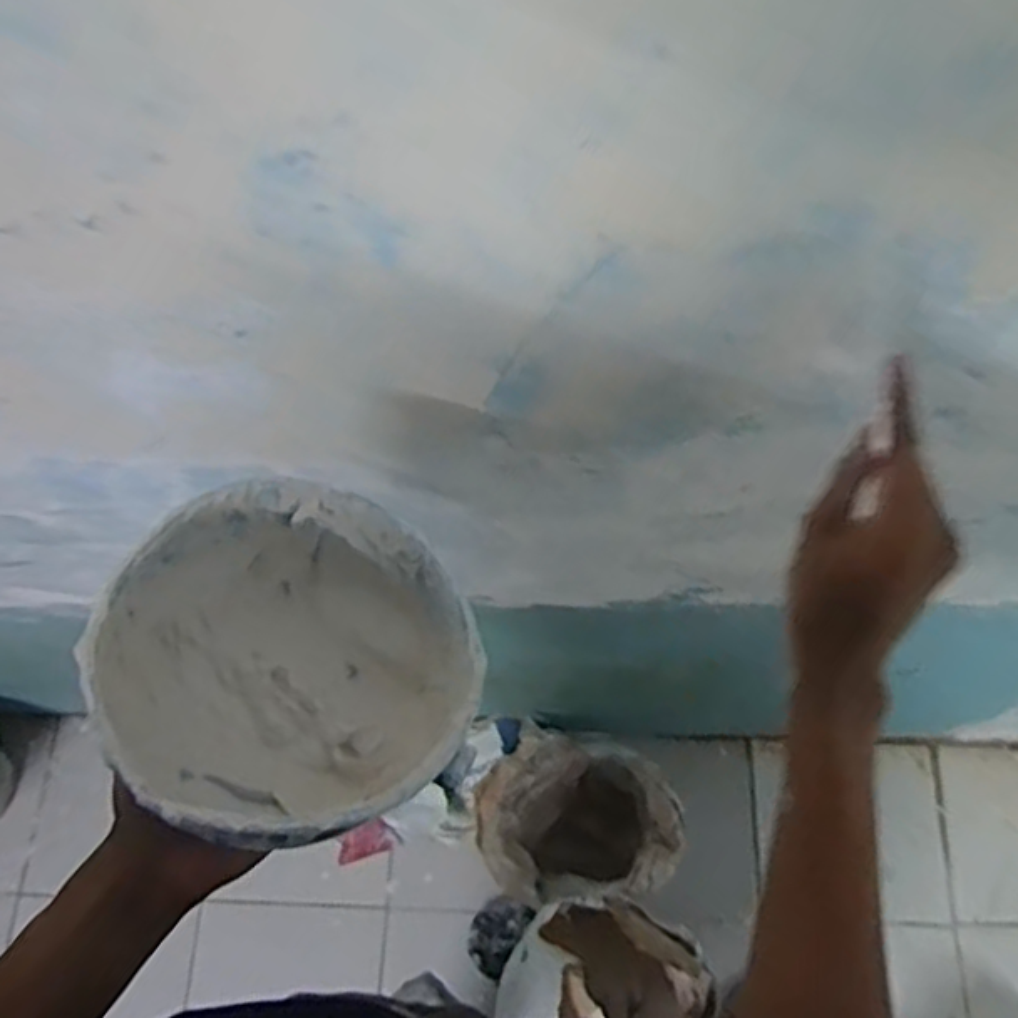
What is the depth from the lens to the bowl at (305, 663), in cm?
51.0
